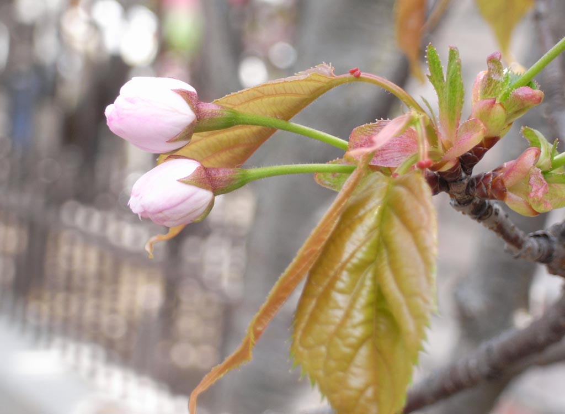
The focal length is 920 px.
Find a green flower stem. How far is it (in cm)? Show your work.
Pixel: (275, 170)
Edge pixels: (188, 182), (354, 165)
Apparent size = sqrt((354 - 188)^2 + (182 - 165)^2) = 167 px
Real size: about 2.6 cm
Depth = focal length * real size / apparent size = 920 * 2.6 / 167 = 14.3 cm
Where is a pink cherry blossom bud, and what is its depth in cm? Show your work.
Pixel: (152, 113)
Edge pixels: (106, 109), (195, 118)
Apparent size = sqrt((195 - 106)^2 + (118 - 109)^2) = 89 px
Real size: about 1.4 cm
Depth = focal length * real size / apparent size = 920 * 1.4 / 89 = 14.5 cm
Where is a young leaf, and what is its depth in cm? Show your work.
Pixel: (259, 104)
Edge pixels: (159, 160), (332, 68)
Apparent size = sqrt((332 - 159)^2 + (160 - 68)^2) = 196 px
Real size: about 3.2 cm
Depth = focal length * real size / apparent size = 920 * 3.2 / 196 = 15.0 cm
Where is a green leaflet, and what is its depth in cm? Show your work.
Pixel: (447, 92)
Edge pixels: (430, 44), (452, 145)
Apparent size = sqrt((452 - 430)^2 + (145 - 44)^2) = 103 px
Real size: about 1.6 cm
Depth = focal length * real size / apparent size = 920 * 1.6 / 103 = 14.3 cm
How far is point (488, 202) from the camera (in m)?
0.151
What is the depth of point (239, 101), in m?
0.150
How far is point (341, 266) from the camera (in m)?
0.139
